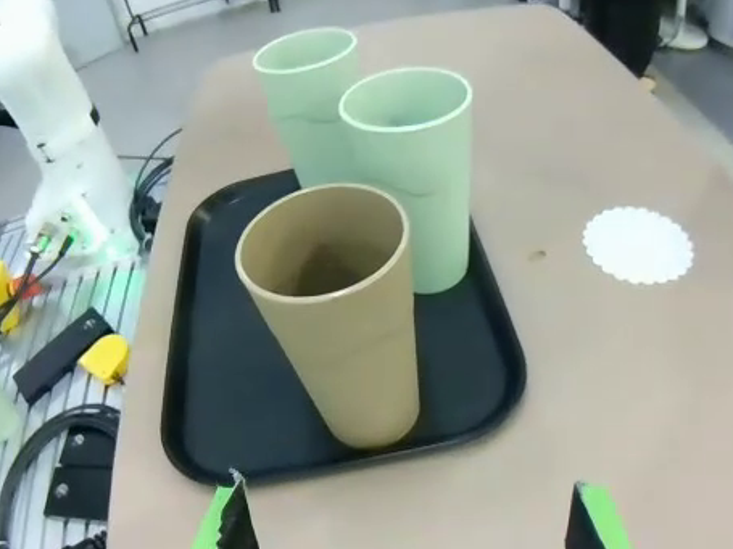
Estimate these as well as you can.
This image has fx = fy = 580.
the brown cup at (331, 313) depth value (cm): 25.7
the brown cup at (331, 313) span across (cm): 7.4
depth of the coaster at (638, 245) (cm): 46.6
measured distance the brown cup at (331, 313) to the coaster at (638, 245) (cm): 32.2
